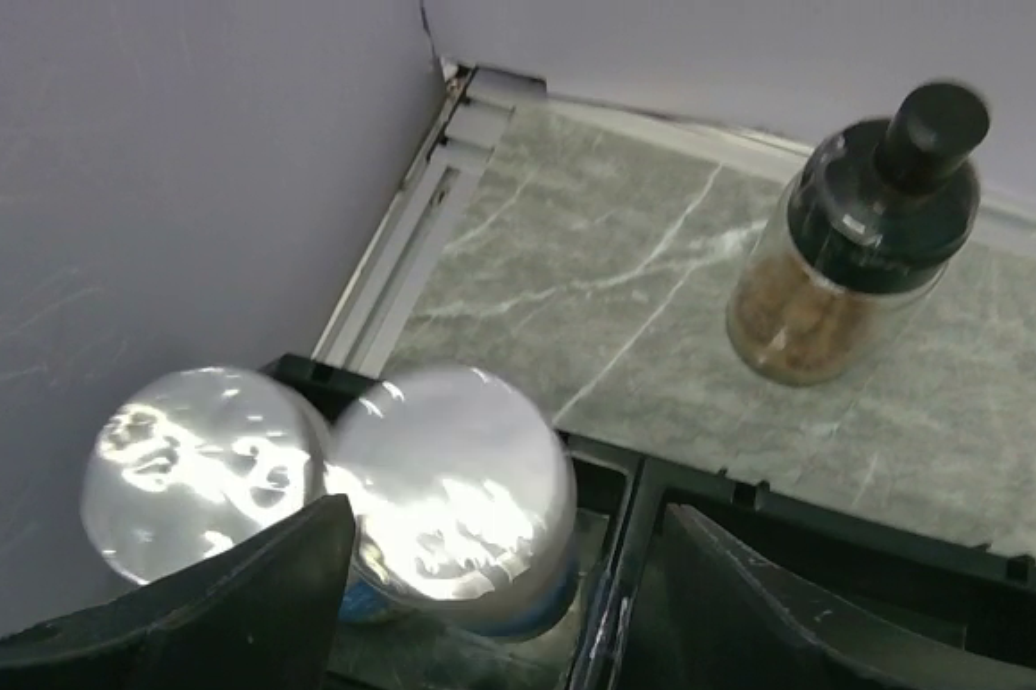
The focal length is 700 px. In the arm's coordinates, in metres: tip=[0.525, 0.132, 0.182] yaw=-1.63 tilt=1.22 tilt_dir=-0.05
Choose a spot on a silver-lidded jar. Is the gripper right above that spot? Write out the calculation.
Silver-lidded jar: at (449, 463)
Spot straight below the gripper: (510, 527)
Offset right in the picture ≈ -0.015 m
Offset up in the picture ≈ 0.014 m
Picture right, in the arm's axes = (cos(yaw), sin(yaw)) = (cos(-1.63), sin(-1.63)) = (-0.059, -0.998)
Picture up, in the arm's axes = (-sin(yaw), cos(yaw)) = (0.998, -0.059)
Move = offset right × picture right + offset up × picture up = -0.015 × (-0.059, -0.998) + 0.014 × (0.998, -0.059) = (0.015, 0.014) m
Goal = tip + move = (0.525, 0.132) + (0.015, 0.014) = (0.540, 0.146) m
Distance to move = √(0.015² + 0.014²) = 0.021 m
Lined up (within 0.02 m)? 0.021 ≥ 0.02, so no
